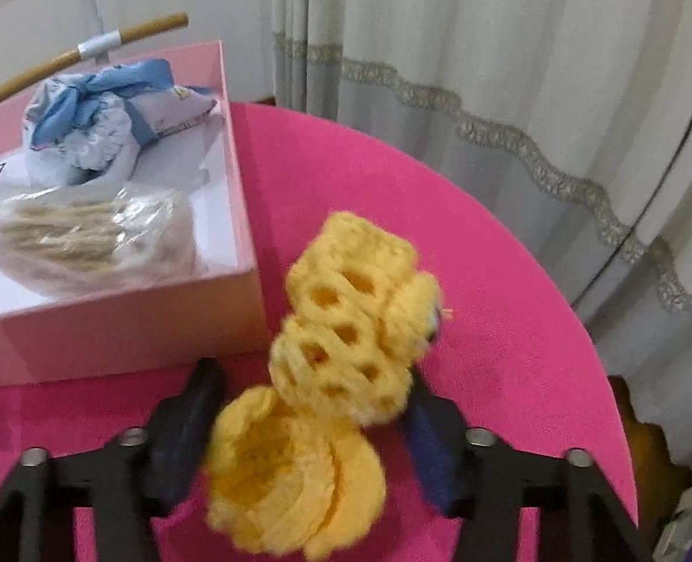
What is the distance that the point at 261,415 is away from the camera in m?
0.085

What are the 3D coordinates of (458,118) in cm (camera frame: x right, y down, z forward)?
(28.6, -39.5, 79.3)

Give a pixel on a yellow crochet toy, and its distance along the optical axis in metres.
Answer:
(343, 332), 0.081 metres

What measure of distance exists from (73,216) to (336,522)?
102 mm

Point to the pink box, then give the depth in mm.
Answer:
(76,332), 75 mm

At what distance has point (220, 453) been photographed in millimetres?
77

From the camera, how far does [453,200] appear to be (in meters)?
0.174

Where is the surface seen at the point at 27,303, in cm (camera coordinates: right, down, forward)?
(-13.3, 0.9, 10.8)

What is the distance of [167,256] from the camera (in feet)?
0.258

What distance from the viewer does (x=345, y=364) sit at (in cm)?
7.8

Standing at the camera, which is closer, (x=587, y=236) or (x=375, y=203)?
(x=375, y=203)

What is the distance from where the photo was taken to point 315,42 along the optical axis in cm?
95.2

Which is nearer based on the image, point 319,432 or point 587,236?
point 319,432

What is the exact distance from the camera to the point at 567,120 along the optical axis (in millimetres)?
582

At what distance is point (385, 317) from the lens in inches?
3.21

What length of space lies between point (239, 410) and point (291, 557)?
0.046 m

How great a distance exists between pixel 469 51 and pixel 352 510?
2.881 ft

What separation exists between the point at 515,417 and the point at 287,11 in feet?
4.175
